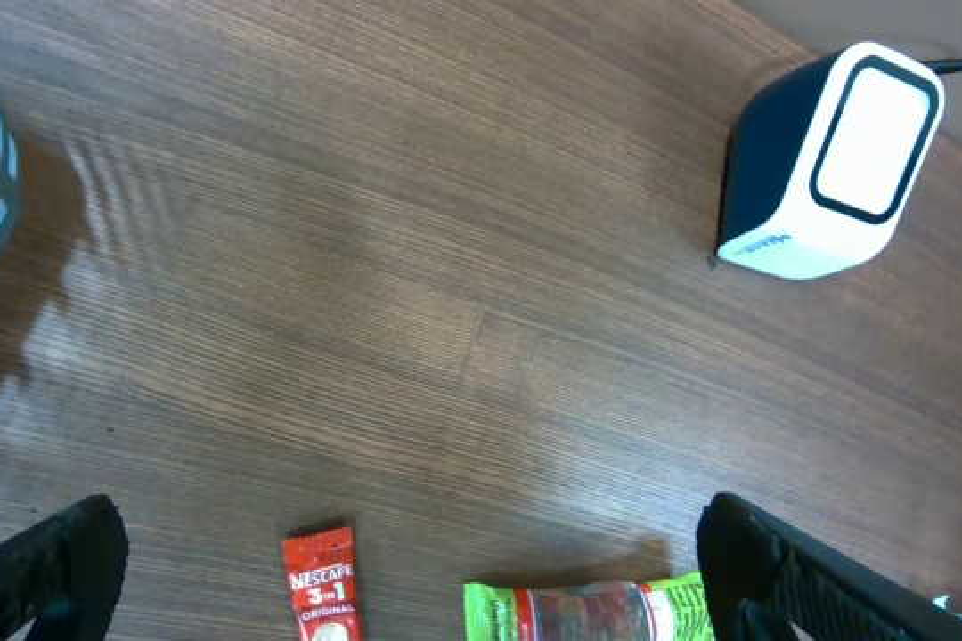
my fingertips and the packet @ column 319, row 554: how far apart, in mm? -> 211 mm.
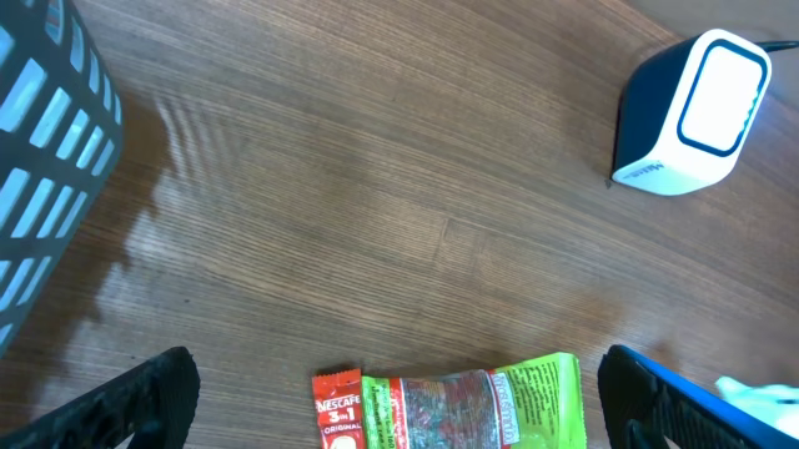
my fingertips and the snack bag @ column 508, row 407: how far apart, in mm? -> 227 mm.
